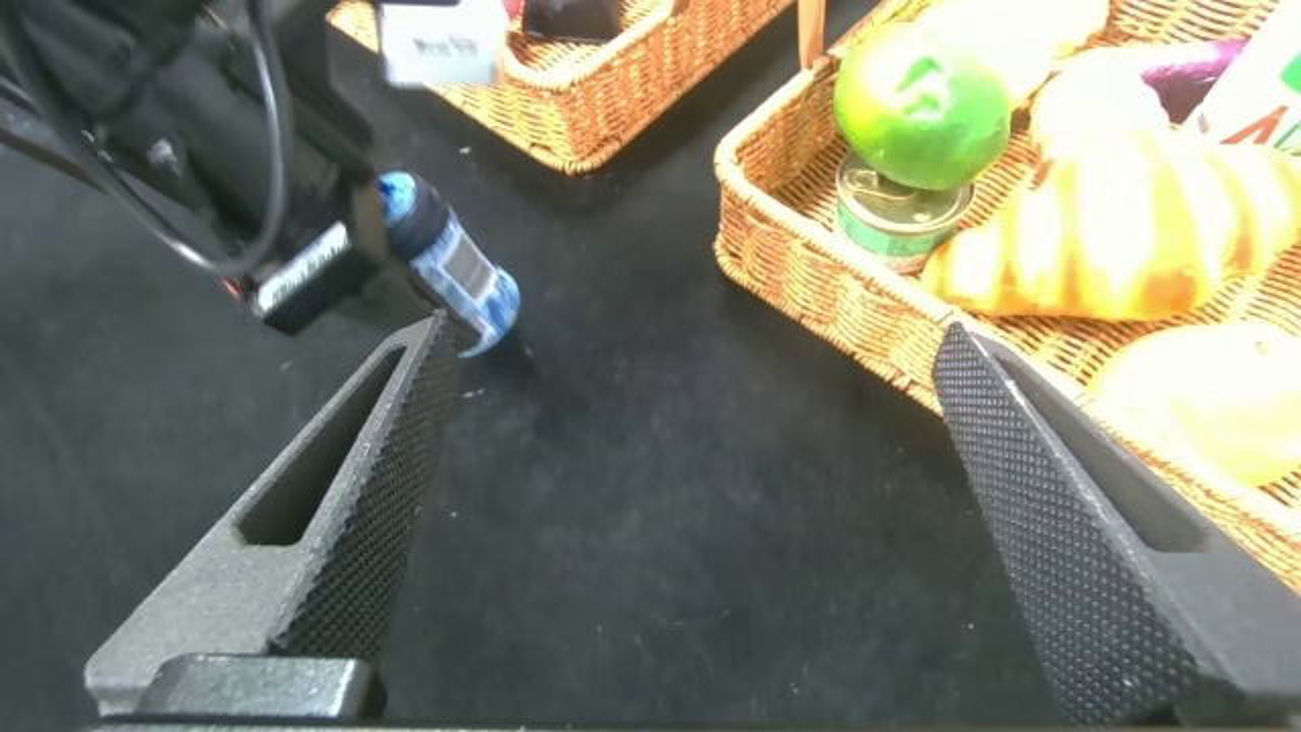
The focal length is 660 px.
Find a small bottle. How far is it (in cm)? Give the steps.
Location: (431, 245)
Edge pixels: (389, 174), (502, 338)
Apparent size = sqrt((502 - 389)^2 + (338 - 174)^2) = 199 px
Physical size ≈ 8.5 cm
Distance from the camera = focal length * physical size / apparent size = 660 * 8.5 / 199 = 28.2 cm
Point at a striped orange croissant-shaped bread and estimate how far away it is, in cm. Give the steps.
Location: (1159, 214)
Edge pixels: (1111, 139), (1111, 320)
Apparent size = 320 - 139 = 181 px
Physical size ≈ 7.7 cm
Distance from the camera = focal length * physical size / apparent size = 660 * 7.7 / 181 = 28.1 cm
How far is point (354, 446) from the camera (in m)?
0.09
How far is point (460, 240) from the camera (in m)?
0.28
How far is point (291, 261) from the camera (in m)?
0.23
